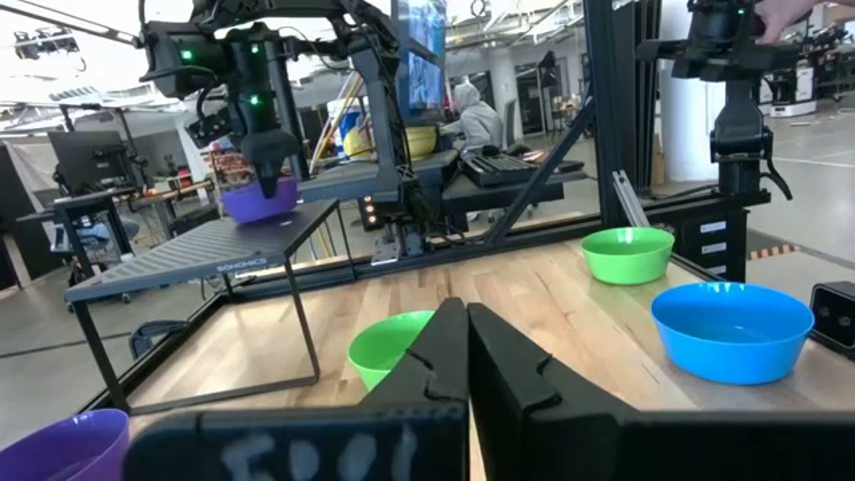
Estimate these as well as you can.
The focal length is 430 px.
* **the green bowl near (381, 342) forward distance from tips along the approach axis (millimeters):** 306
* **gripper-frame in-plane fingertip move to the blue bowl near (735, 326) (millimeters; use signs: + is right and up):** 277, -156
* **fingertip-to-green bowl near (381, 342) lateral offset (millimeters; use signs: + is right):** -65
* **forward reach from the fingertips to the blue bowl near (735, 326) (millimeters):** 260
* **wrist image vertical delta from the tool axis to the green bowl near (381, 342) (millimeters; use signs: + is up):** -203
